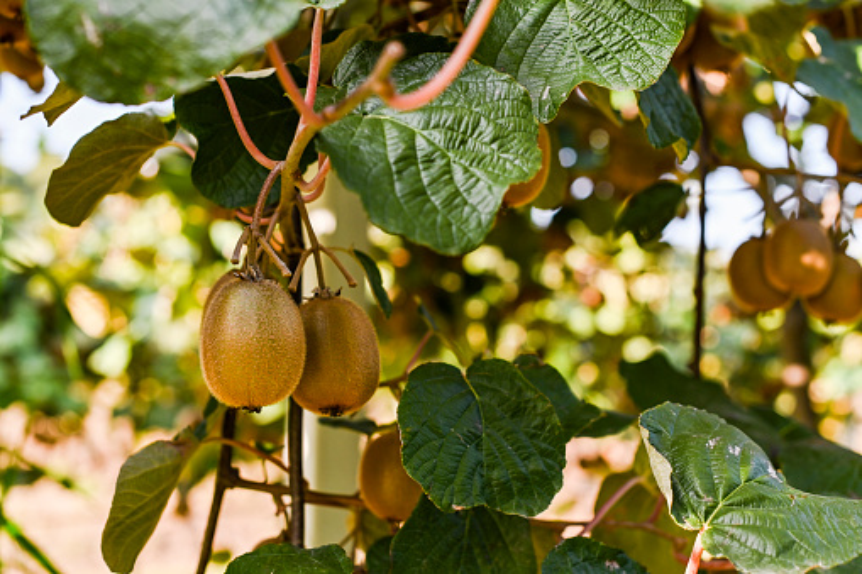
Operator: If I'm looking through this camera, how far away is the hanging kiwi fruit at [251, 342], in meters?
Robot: approx. 0.602 m
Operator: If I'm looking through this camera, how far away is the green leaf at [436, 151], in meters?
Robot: approx. 0.559 m
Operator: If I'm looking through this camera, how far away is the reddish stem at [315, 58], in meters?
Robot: approx. 0.557 m
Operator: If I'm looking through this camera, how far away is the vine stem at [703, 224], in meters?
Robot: approx. 1.046 m
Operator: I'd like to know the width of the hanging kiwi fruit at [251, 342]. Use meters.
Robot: approx. 0.051 m
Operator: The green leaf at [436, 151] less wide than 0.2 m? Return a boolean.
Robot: true
